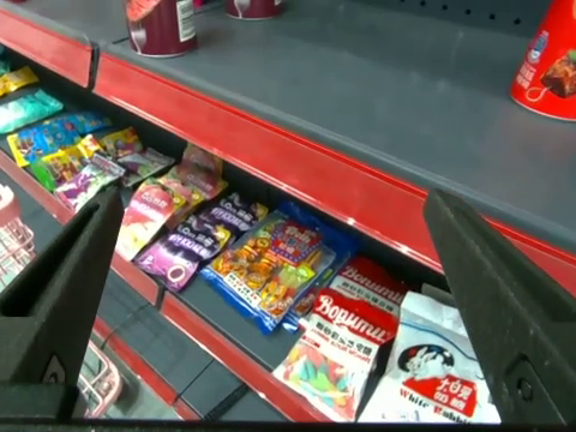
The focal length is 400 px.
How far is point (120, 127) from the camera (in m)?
1.040
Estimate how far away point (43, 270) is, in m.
0.090
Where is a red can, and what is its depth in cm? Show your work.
Position in the image: (161, 18)
Edges: (129, 28), (195, 28)
Apparent size = 195 - 129 = 66 px
Real size ≈ 5.6 cm
Depth = focal length * real size / apparent size = 400 * 5.6 / 66 = 33.9 cm
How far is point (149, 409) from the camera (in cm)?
100.4
